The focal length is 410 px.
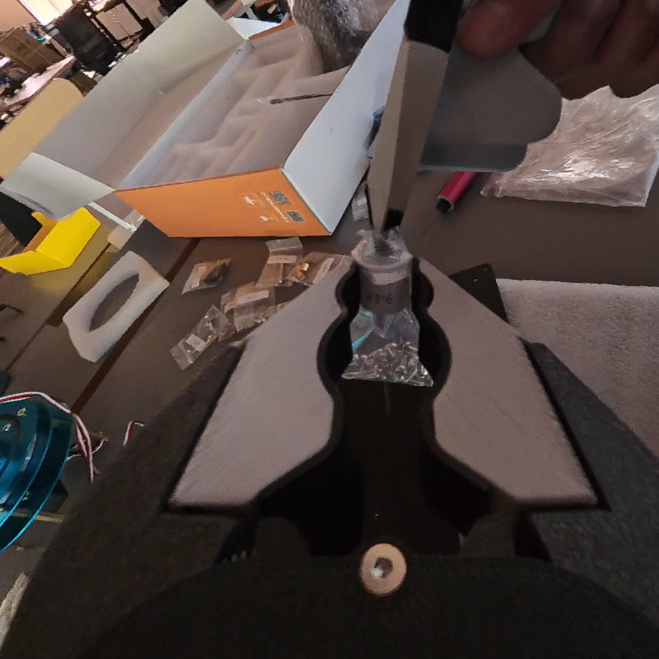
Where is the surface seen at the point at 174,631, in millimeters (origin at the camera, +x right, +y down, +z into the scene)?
(-16, 33, 52)

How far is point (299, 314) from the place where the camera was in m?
0.106

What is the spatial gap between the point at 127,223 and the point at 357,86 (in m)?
1.131

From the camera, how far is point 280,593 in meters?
0.053

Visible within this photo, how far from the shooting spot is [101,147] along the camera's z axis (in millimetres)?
785

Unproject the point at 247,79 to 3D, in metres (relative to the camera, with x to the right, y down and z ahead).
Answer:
(-0.109, -0.360, 0.585)

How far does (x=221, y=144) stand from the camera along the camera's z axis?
0.510 m

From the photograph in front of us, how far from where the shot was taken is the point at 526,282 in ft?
0.887

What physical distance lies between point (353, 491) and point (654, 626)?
0.757 ft

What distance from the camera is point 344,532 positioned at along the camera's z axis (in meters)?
0.256

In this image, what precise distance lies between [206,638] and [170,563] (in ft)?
0.045

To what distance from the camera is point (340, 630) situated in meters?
0.049

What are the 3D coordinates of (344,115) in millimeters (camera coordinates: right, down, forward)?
(19, -216, 398)

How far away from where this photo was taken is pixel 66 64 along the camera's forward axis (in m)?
4.853

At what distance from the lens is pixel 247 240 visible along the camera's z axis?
49.0 cm
